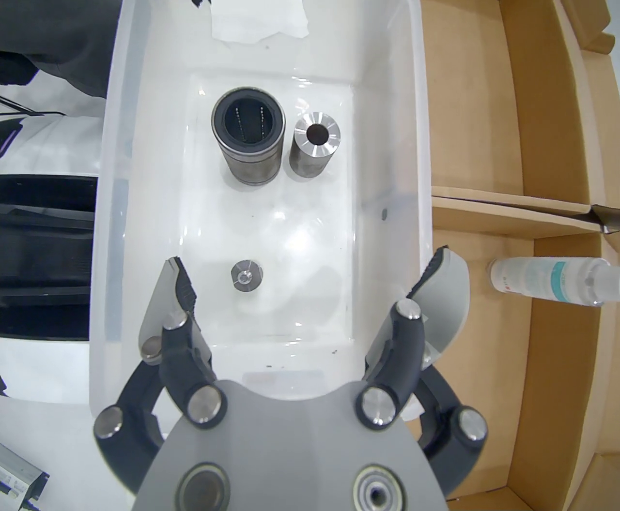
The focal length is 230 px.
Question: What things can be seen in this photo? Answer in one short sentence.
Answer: There are three metal parts, a plastic bin, a bottle, cardboard boxes and a gripper.

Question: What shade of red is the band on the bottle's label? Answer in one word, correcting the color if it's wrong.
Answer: Teal

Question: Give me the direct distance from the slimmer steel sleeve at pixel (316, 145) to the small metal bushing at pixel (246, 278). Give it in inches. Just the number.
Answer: 4.6

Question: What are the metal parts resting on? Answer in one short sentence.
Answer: They are resting on the bottom of a white plastic bin.

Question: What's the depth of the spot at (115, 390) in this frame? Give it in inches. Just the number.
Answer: 4.8

